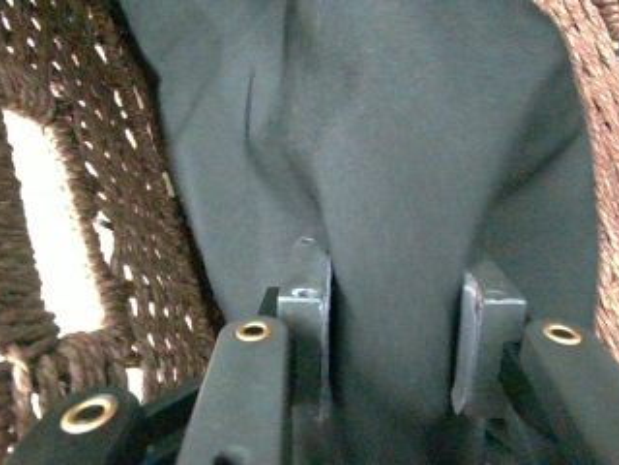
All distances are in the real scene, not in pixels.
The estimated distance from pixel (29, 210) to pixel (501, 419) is 13.7 cm.
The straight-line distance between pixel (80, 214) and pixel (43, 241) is 2.2 cm.
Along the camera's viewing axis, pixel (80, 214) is 15.1 cm out.
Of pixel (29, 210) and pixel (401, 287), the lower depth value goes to pixel (401, 287).
